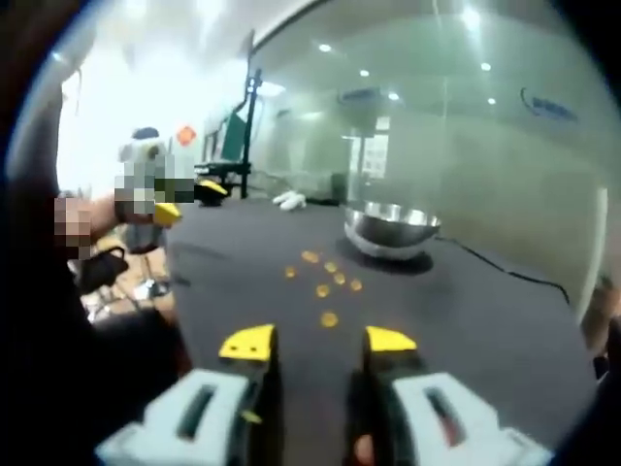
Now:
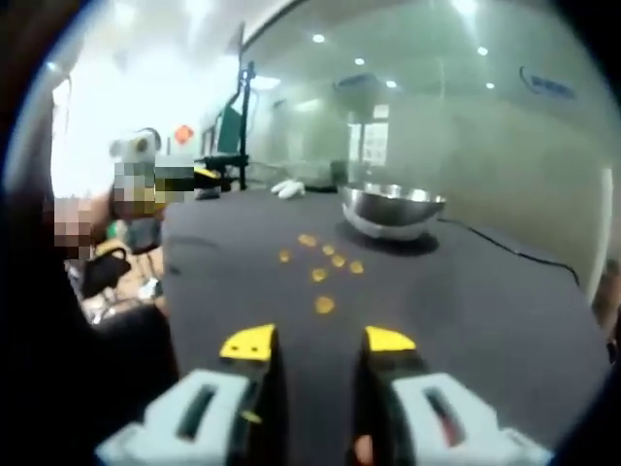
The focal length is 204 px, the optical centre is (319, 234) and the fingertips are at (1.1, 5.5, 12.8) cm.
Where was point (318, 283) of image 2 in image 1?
[322, 299]
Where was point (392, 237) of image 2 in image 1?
[390, 256]
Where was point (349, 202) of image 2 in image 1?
[351, 221]
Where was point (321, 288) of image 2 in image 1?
[324, 303]
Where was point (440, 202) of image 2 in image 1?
[435, 226]
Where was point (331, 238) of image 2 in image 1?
[333, 255]
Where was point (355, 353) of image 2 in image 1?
[356, 359]
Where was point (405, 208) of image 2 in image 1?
[402, 231]
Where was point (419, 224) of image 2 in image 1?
[415, 246]
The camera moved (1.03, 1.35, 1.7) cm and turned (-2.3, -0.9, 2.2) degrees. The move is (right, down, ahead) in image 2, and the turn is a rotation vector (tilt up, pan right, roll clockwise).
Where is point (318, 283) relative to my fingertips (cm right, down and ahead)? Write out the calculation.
Match in image 1: (322, 299)
Lens distortion: small
Without the rotation = (322, 299) rotated by (2.3, 0.9, -2.2) degrees = (327, 290)
Disparity in x = 327 − 318 = 9 px, too small to triangulate
Estimated depth ≈ 22.4 cm
Right of the camera = (x − centre x) × depth ÷ focal length = (318 − 319) × 22.4 ÷ 204 = -0.1 cm
Down from the camera = (y − centre y) × depth ÷ focal length = (283 − 234) × 22.4 ÷ 204 = 5.4 cm
Offset = (right, down, depth) − fingertips = (-0.1, 5.4, 22.4) − (1.1, 5.5, 12.8) = (-1.2, -0.1, 9.6) cm
Between the fingers? no
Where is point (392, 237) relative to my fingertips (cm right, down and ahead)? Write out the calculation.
Match in image 1: (390, 256)
Lens distortion: small
Without the rotation = (390, 256) rotated by (2.3, 0.9, -2.2) degrees = (394, 245)
Disparity in y = 245 − 237 = 8 px, too small to triangulate
Estimated depth ≈ 30.7 cm
Right of the camera ≈ 11.5 cm
Down from the camera ≈ 0.4 cm
Offset = (right, down, depth) − fingertips = (11.5, 0.4, 30.7) − (1.1, 5.5, 12.8) = (10.4, -5.1, 17.9) cm
Between the fingers? no
